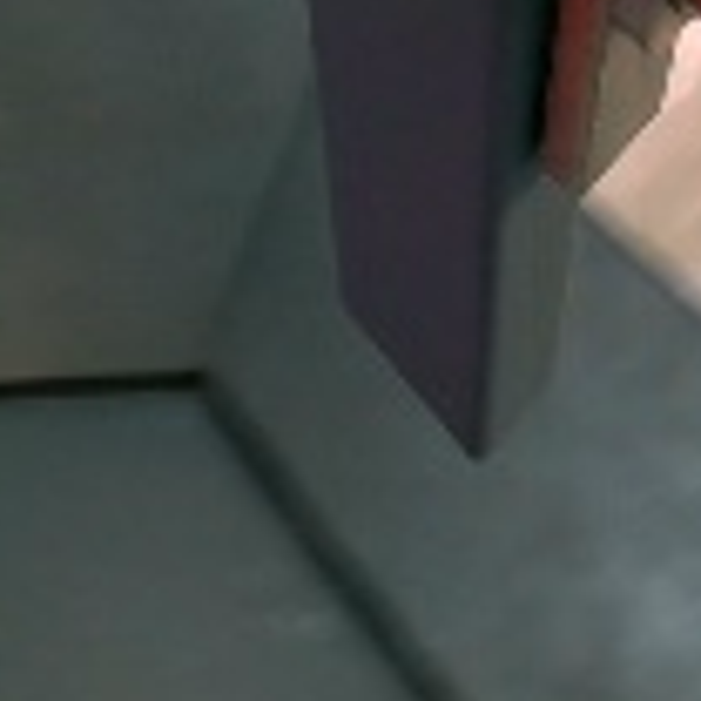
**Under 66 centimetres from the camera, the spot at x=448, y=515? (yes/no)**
Yes.

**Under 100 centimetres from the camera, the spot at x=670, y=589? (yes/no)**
Yes.

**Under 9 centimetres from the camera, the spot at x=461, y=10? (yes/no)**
No.

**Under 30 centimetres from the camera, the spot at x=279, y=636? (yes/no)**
No.

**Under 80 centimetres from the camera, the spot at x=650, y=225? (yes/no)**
Yes.

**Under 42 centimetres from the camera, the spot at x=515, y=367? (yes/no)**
Yes.

